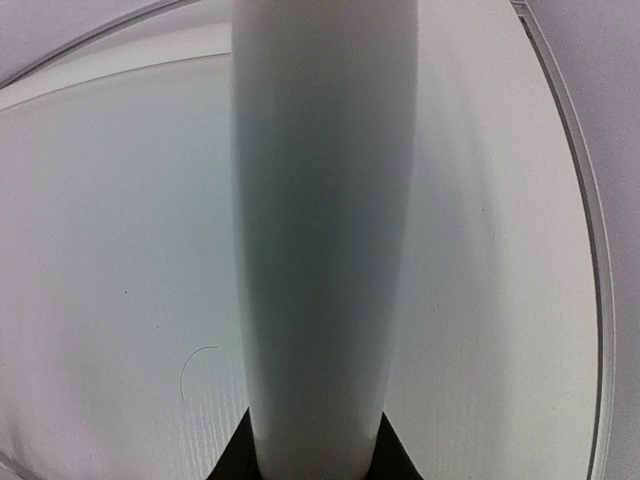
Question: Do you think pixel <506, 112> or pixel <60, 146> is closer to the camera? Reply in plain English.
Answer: Pixel <506, 112>.

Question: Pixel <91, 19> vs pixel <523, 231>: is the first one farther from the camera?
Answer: yes

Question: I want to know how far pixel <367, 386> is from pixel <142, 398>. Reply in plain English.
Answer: About 0.150 m, straight-line.

